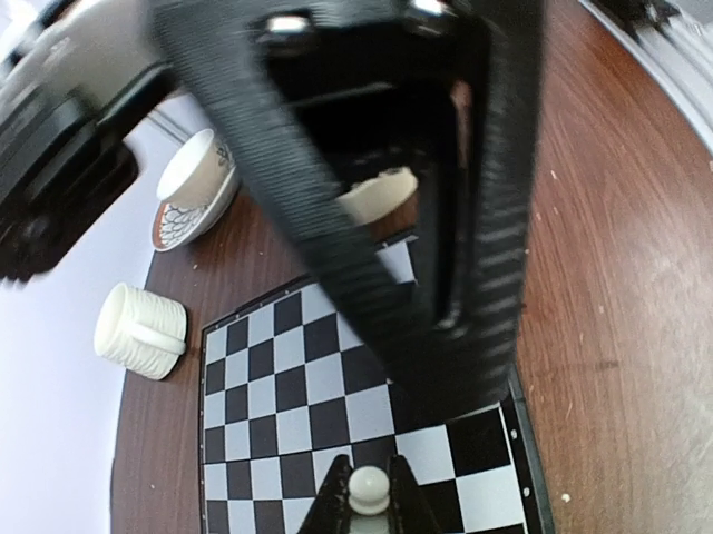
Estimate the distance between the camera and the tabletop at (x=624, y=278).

Approx. 18.4 cm

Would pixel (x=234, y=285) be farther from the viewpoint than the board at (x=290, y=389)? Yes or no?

Yes

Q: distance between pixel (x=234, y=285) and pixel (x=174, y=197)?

Approx. 16.1 cm

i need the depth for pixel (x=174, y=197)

Approx. 43.2 cm

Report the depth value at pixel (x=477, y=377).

Approx. 5.7 cm

